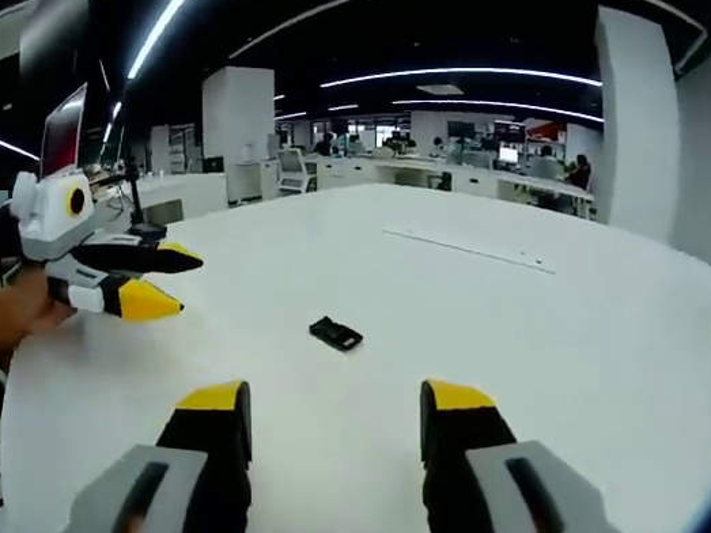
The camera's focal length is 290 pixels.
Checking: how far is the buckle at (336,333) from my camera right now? approx. 22.5 centimetres
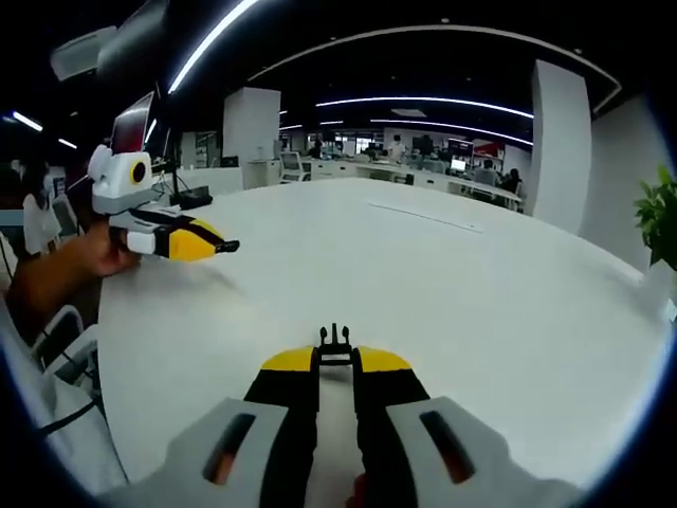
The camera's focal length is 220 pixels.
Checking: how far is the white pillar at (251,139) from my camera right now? approx. 404.0 centimetres
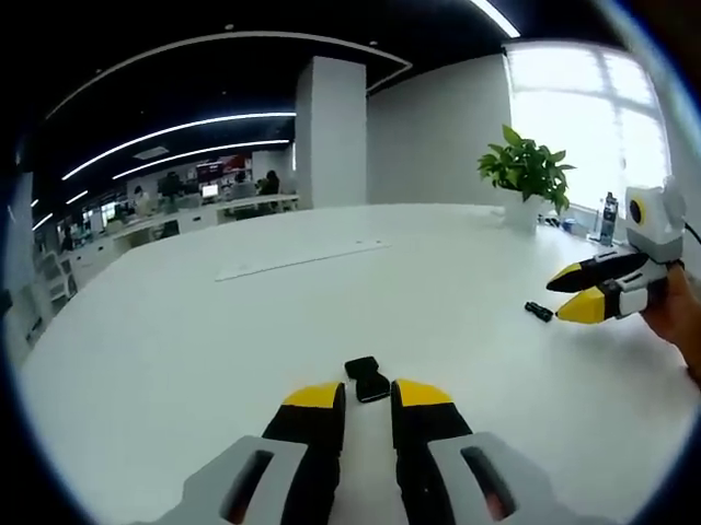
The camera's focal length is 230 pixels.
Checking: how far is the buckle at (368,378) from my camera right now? approx. 12.4 centimetres
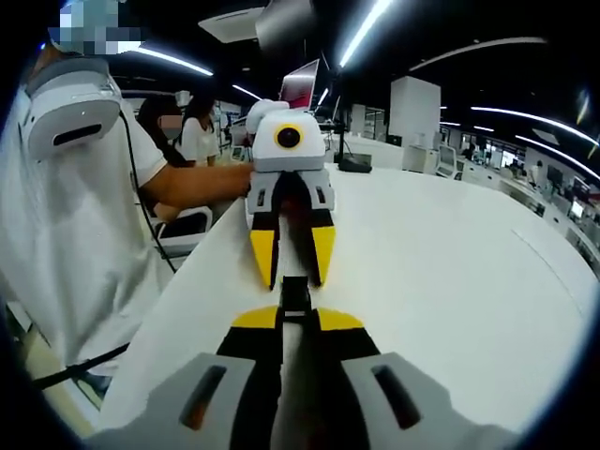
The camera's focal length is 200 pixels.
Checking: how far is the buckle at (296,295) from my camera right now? approx. 13.9 centimetres
